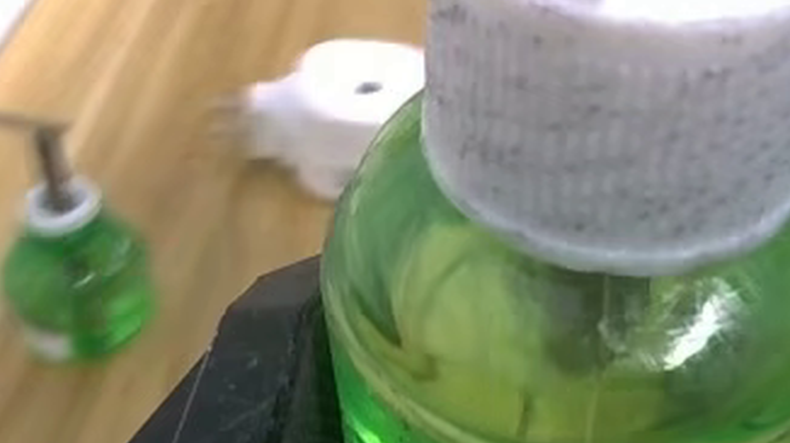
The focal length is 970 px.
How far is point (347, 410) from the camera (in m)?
0.074
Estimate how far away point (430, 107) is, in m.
0.061
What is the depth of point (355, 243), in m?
0.070
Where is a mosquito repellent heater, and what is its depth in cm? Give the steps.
Pixel: (325, 110)
Edge pixels: (273, 163), (367, 39)
Size in the image = √((367 - 273)² + (163 - 39)²) = 156 px
True size ≈ 6.2 cm
Distance from the camera = focal length × true size / size in the image = 970 × 6.2 / 156 = 38.6 cm
